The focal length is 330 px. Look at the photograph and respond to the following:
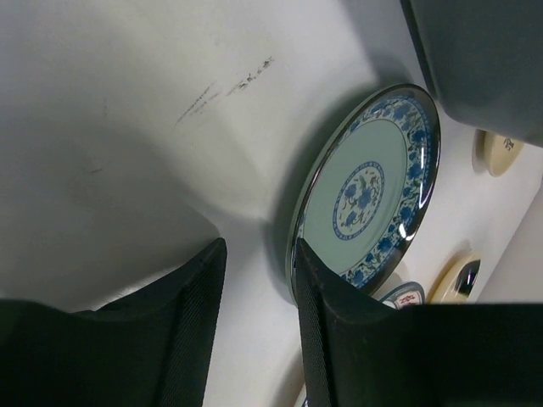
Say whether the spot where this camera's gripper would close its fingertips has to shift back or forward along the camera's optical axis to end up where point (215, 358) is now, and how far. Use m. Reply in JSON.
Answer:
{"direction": "forward", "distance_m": 0.024}

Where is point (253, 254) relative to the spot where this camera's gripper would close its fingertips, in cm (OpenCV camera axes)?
(-0.3, 0.7, 1.5)

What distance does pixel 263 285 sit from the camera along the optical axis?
17.9 centimetres

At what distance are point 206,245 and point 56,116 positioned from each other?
7.3 cm

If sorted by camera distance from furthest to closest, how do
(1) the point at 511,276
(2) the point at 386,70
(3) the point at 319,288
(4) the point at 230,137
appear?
(1) the point at 511,276, (2) the point at 386,70, (4) the point at 230,137, (3) the point at 319,288

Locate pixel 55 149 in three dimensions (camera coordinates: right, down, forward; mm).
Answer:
(-60, -16, 92)

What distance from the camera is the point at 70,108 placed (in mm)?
91

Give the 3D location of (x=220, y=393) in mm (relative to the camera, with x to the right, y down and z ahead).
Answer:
(-29, 106, 188)

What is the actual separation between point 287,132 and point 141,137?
66mm

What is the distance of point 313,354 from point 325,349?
2.3cm

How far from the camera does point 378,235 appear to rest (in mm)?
247

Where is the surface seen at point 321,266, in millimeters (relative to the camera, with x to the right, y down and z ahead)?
(16, 20, 109)

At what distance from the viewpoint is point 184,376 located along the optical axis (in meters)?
0.08

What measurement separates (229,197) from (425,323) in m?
0.12

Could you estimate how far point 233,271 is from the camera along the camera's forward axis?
159mm

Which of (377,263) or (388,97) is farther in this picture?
(377,263)

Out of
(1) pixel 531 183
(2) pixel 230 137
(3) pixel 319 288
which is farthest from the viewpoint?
(1) pixel 531 183

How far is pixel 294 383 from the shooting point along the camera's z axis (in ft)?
0.81

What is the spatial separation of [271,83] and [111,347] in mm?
113

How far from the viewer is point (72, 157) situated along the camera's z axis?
0.313 ft

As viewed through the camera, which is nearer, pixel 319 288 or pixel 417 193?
pixel 319 288

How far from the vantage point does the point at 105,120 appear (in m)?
0.10

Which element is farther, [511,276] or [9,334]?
[511,276]

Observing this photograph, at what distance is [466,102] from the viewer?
0.20 m

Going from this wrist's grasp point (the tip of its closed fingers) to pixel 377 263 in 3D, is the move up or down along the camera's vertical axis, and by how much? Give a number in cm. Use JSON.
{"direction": "down", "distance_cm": 2.6}

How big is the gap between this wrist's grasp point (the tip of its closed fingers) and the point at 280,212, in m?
0.03

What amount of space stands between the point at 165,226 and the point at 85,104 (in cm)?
5.0
